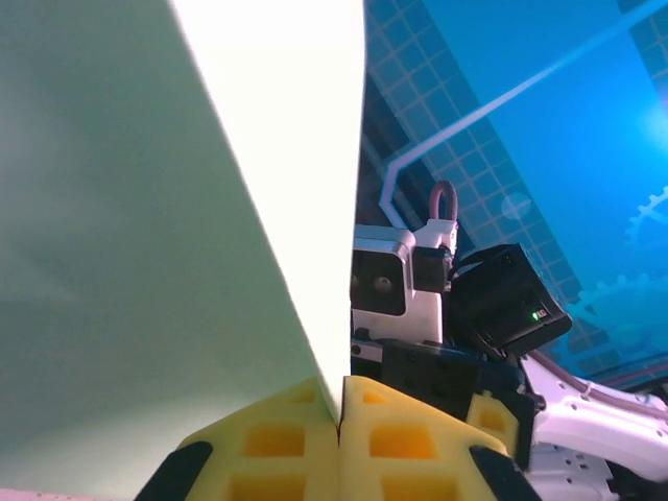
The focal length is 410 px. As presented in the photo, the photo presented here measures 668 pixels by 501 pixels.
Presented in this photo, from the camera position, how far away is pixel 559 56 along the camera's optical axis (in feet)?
1.78

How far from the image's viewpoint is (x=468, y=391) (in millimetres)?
201

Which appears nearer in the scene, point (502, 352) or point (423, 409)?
point (423, 409)

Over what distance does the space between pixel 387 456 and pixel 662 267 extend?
756mm

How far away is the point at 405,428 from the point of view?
69 millimetres

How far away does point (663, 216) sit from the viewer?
0.60 m

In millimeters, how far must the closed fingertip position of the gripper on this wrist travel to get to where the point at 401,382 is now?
134

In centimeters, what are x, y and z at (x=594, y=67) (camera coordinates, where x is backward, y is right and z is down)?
(-54.1, 35.1, -24.6)

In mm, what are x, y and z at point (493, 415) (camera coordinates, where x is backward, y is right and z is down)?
(-173, 68, 71)

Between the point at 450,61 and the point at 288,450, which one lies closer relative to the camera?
the point at 288,450

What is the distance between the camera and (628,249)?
63.2cm

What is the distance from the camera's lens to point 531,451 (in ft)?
0.52

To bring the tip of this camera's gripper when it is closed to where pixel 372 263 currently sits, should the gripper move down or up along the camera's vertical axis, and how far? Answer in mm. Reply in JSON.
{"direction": "up", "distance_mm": 28}

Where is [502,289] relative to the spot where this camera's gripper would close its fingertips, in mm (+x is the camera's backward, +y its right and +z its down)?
(-169, 108, -9)

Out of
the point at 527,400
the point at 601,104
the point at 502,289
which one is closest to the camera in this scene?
the point at 527,400

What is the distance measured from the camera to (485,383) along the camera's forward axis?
0.613 ft

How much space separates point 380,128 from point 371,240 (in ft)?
1.53

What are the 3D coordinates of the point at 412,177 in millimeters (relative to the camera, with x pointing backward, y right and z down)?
(-649, 126, -115)

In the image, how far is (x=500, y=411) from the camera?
0.17 metres

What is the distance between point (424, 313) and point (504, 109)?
479mm

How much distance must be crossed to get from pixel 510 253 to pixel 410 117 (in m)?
0.40

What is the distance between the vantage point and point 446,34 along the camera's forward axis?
22.00 inches

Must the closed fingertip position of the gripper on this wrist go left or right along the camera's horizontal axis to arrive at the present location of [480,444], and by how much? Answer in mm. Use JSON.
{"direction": "right", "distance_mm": 21}

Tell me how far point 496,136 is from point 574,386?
1.247 feet

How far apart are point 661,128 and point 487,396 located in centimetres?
58.4

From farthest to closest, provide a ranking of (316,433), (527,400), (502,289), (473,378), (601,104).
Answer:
(601,104), (502,289), (473,378), (527,400), (316,433)
